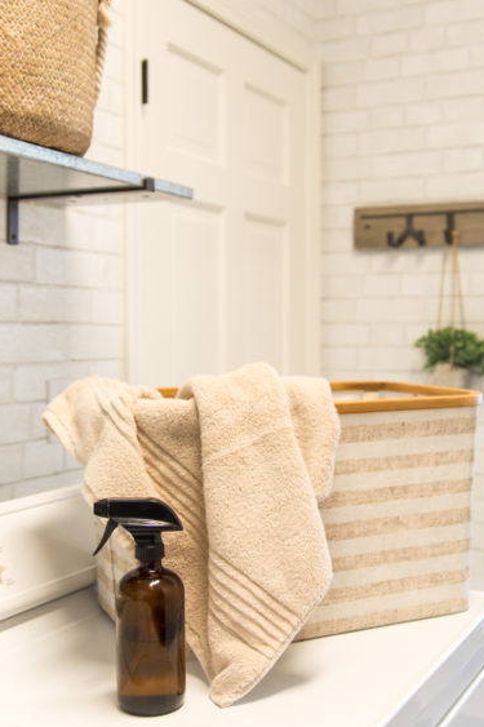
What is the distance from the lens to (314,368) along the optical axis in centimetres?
286

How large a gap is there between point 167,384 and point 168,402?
109 centimetres

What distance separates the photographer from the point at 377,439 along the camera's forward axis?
3.90 ft

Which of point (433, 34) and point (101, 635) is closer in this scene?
point (101, 635)

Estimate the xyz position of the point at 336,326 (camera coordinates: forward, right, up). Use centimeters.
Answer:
(287, 31, 12)

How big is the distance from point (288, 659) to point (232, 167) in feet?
5.40

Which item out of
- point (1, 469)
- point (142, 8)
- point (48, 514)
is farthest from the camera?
point (142, 8)

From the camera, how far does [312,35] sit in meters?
2.85

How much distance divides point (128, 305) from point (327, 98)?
1240 millimetres

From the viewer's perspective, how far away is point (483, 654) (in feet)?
4.15

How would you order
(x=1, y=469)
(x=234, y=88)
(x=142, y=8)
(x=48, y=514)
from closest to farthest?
(x=48, y=514) < (x=1, y=469) < (x=142, y=8) < (x=234, y=88)

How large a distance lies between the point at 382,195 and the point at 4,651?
6.65ft

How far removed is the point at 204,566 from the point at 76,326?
0.91 m

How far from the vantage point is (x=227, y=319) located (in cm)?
243

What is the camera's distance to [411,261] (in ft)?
9.00

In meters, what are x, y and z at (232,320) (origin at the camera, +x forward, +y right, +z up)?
(2.46, -0.03, 0.12)

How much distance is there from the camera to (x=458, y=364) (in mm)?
2605

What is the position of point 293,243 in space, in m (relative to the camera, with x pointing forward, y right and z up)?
(2.77, 0.16, 0.38)

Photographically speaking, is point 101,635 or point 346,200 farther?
point 346,200

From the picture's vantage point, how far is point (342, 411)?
1.15m

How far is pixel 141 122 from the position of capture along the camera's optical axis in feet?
6.80

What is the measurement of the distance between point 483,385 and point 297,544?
1.77 meters
